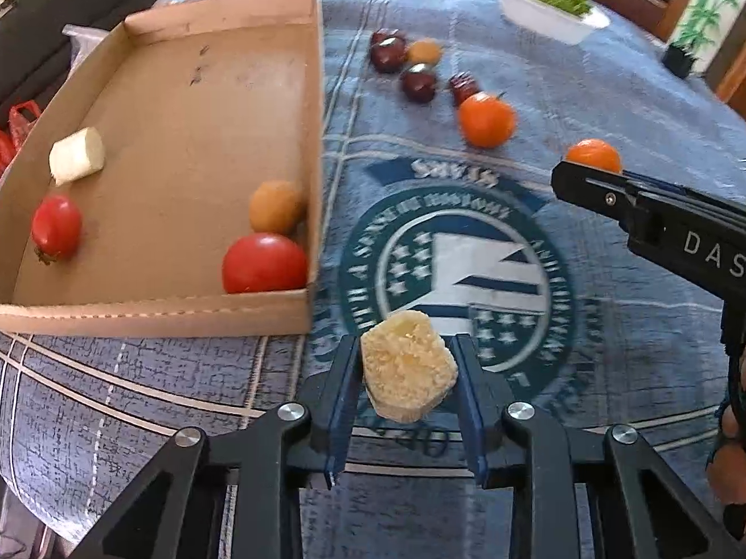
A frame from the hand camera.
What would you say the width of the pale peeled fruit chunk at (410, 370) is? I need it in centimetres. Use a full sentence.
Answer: The span of the pale peeled fruit chunk at (410, 370) from edge to edge is 2.7 cm.
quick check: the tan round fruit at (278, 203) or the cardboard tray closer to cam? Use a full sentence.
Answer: Of the tan round fruit at (278, 203) and the cardboard tray, the lower depth value goes to the tan round fruit.
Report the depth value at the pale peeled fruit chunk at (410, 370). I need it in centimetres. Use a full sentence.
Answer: The depth of the pale peeled fruit chunk at (410, 370) is 9.9 cm.
